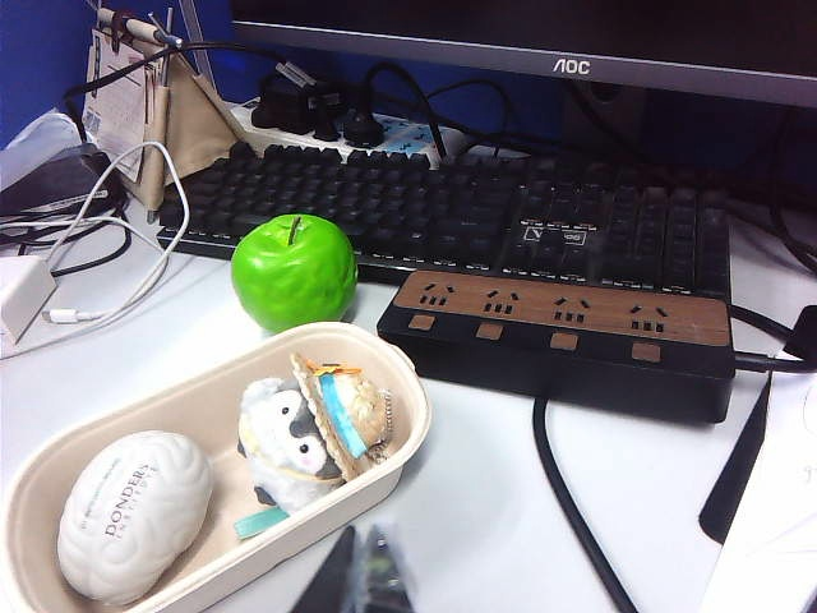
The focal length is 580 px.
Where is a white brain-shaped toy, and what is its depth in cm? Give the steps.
Position in the image: (134, 510)
Opposite edges: (83, 470), (179, 555)
Size in the image = sqrt((179 - 83)**2 + (555 - 470)**2) = 128 px
Real size ~ 5.6 cm
Depth = focal length * real size / size in the image = 580 * 5.6 / 128 = 25.4 cm
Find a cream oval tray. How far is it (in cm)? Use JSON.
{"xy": [397, 442], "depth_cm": 28.1}
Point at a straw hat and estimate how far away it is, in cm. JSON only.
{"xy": [350, 415], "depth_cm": 27.0}
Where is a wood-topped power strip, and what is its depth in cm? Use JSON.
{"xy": [561, 332], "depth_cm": 33.0}
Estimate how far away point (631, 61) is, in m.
0.357
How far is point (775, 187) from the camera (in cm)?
42.2
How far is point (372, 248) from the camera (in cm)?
42.2
